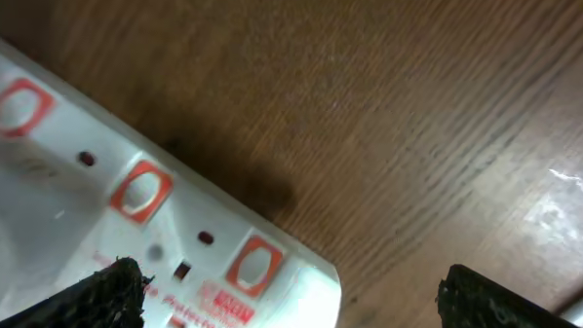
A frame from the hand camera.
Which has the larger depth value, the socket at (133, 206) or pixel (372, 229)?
Pixel (372, 229), by depth.
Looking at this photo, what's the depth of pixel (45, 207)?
95 millimetres from the camera.
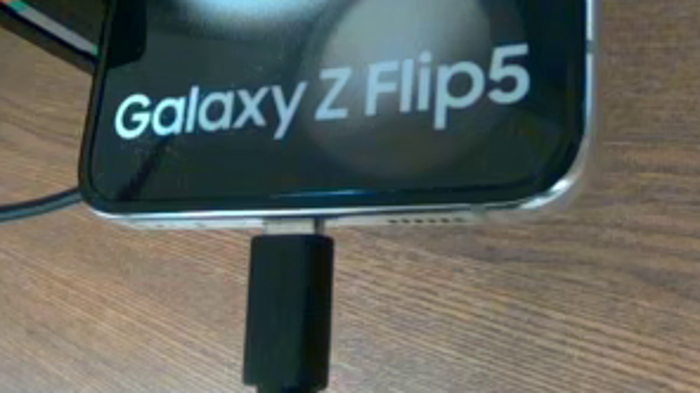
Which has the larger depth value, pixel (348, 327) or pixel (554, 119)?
Pixel (348, 327), by depth.
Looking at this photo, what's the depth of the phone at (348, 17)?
100 millimetres from the camera.
